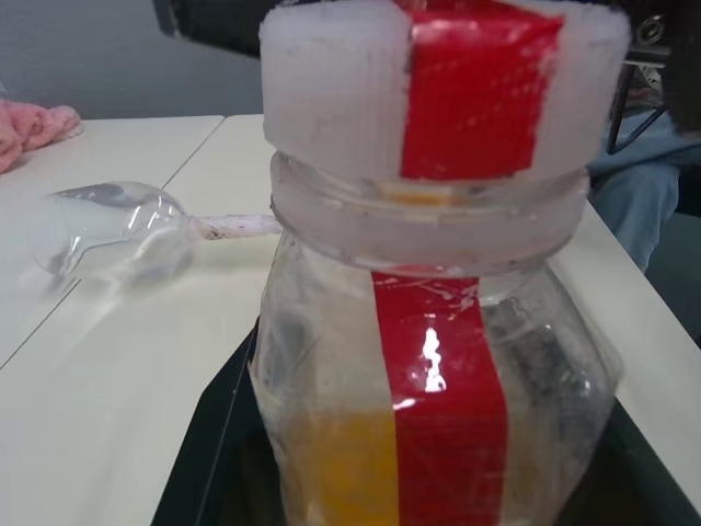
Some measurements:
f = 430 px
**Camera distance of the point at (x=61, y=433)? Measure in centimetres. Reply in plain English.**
The point at (x=61, y=433) lies at roughly 21.1 centimetres from the camera.

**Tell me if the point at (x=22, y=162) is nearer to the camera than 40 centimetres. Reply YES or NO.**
NO

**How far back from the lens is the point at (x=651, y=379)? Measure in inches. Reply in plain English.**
Along the camera's viewing axis, the point at (x=651, y=379) is 8.7 inches out.

